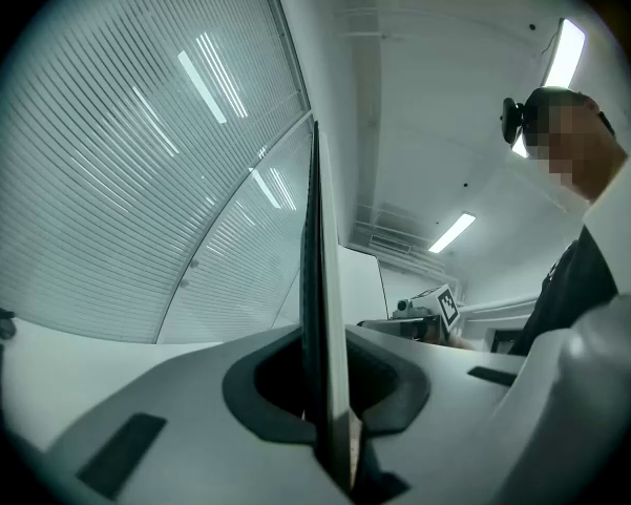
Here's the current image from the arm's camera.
Prompt: Check: the spot at pixel x=444, y=222 nearer than 7 m to camera? (yes/no)
Response: yes

Prompt: Of the spot at pixel x=343, y=174 and the spot at pixel x=355, y=186, which sits deeper in the scene? Use a full sentence.
Response: Between the spot at pixel x=343, y=174 and the spot at pixel x=355, y=186, the more distant from the lens is the spot at pixel x=355, y=186.

Prompt: How far off is the spot at pixel x=415, y=144 from whoever took this picture? Use a full sentence.
Response: Looking through the camera, the spot at pixel x=415, y=144 is about 1.87 m away.

Prompt: The spot at pixel x=294, y=164 or the spot at pixel x=351, y=129: which one is farther away from the camera? Use a full sentence.
Response: Between the spot at pixel x=294, y=164 and the spot at pixel x=351, y=129, the one lying at greater depth is the spot at pixel x=351, y=129.

